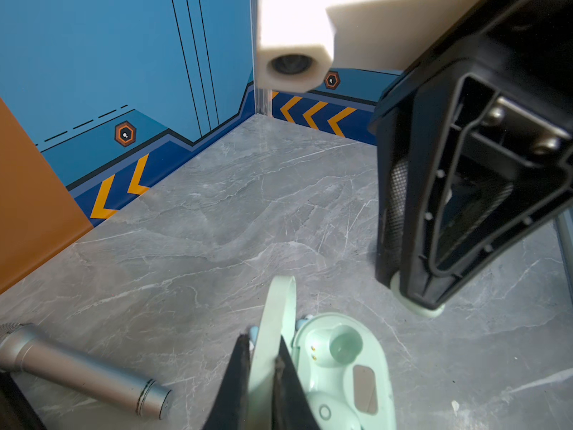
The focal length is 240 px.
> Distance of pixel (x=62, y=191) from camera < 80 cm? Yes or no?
yes
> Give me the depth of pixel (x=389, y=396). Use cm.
Around 10.2 cm.
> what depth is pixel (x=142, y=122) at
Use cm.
The depth is 46.5 cm.
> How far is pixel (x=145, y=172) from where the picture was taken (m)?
About 0.511 m from the camera.
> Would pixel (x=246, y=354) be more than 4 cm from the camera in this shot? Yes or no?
yes
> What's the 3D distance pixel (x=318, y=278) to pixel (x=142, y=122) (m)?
Roughly 0.446 m in a straight line.
